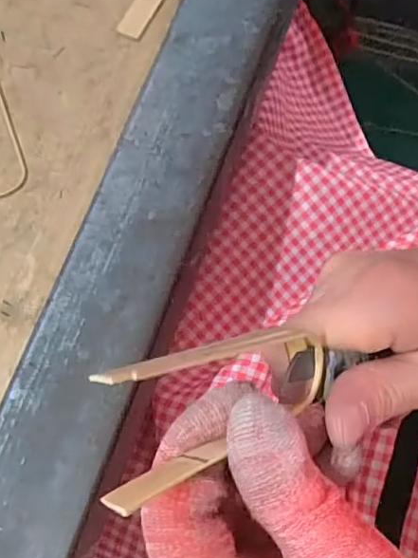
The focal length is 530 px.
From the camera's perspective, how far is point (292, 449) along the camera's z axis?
140 mm

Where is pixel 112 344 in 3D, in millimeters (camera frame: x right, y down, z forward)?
(-46, 32, 251)

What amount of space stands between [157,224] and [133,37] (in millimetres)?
123

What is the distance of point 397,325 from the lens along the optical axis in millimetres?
164

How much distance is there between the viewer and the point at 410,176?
453 mm

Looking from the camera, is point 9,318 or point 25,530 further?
point 9,318

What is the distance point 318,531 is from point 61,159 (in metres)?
0.230

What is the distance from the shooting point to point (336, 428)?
15.2cm

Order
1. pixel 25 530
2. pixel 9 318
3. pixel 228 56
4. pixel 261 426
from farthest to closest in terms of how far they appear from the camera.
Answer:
1. pixel 228 56
2. pixel 9 318
3. pixel 25 530
4. pixel 261 426

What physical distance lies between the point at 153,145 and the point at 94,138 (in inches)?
1.33

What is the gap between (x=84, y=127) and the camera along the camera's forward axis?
29.8 cm

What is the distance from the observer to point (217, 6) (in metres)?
0.318

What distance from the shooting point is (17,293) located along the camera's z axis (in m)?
0.266

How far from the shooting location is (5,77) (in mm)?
312

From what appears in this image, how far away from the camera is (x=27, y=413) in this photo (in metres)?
0.241

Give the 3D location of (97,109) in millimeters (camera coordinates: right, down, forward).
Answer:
(-62, -93, 302)

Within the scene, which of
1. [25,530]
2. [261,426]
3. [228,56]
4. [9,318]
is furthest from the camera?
[228,56]

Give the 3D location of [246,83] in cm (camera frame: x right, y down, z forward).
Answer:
(2.1, -10.8, 30.2)

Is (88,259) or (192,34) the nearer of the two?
(88,259)

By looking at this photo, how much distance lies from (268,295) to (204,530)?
0.792 feet

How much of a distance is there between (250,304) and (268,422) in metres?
0.227

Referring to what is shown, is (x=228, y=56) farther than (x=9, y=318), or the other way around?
(x=228, y=56)

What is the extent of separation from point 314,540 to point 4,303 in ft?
0.627
